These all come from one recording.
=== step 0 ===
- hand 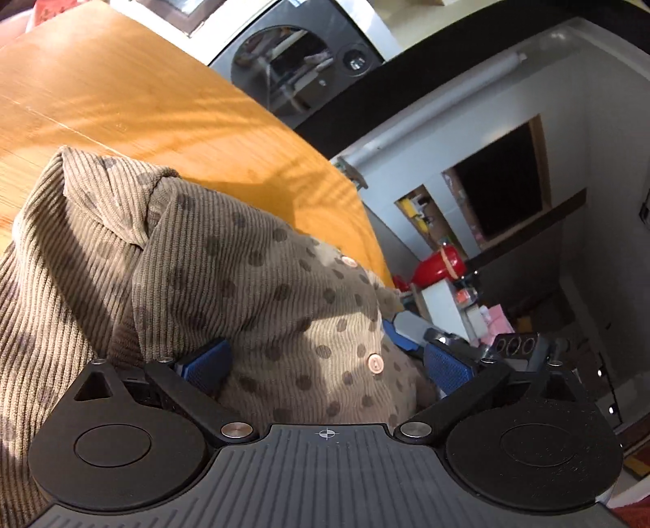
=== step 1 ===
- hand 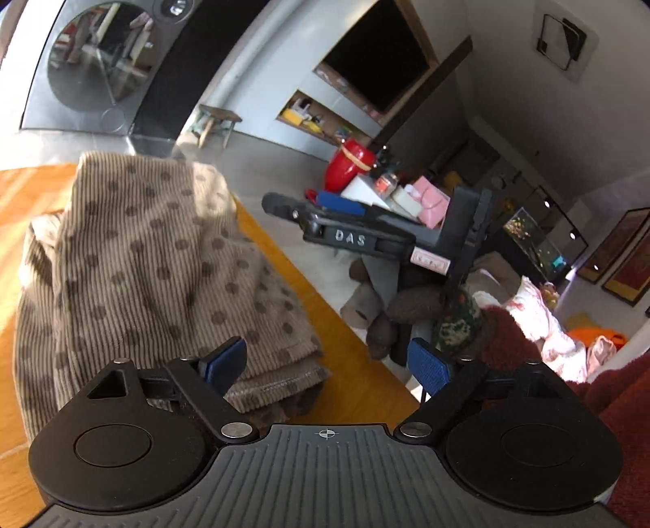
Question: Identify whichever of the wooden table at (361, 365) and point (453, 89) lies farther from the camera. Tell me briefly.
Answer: Probably point (453, 89).

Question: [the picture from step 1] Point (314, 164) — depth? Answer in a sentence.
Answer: The camera is 293.5 centimetres from point (314, 164).

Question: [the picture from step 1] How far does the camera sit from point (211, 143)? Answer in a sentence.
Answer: Its depth is about 169.7 centimetres.

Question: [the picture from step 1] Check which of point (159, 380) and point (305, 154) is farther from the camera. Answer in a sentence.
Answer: It's point (305, 154).

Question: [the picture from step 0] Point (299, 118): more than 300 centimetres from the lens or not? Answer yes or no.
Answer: no

